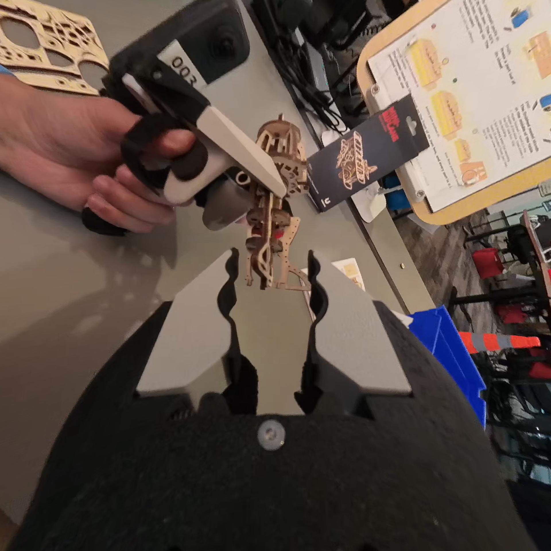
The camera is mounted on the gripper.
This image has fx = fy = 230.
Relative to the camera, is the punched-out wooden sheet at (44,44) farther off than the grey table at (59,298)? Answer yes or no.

yes

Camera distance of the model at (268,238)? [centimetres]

around 13.6 cm

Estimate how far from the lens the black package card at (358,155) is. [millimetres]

around 389 mm

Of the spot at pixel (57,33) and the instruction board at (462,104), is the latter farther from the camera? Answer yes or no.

yes

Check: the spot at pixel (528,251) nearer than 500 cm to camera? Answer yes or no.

yes

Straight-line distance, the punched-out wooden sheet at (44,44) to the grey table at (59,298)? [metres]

around 0.244 m

